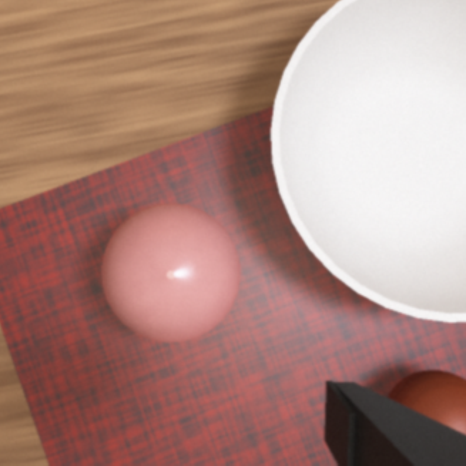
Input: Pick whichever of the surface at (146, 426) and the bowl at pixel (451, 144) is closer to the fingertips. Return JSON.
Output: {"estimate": "surface at (146, 426)"}
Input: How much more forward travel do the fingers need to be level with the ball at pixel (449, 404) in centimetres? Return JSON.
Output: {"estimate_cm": 9.4}
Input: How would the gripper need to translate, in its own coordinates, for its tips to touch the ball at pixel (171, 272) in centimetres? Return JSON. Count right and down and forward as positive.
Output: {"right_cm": 0.5, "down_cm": -0.8, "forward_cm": 8.9}
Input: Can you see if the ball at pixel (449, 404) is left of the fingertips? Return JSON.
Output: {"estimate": false}
